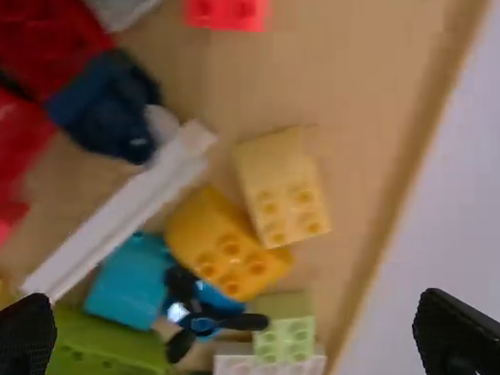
Question: To carry something from the orange-yellow curved block at (225, 243) over to the white bar, which direction in the camera image does the arm travel, right or left?
Answer: Left.

Question: Which way, left or right, should the view swing so the shot moves off the white bar and onto the orange-yellow curved block at (225, 243)?
Answer: Right.

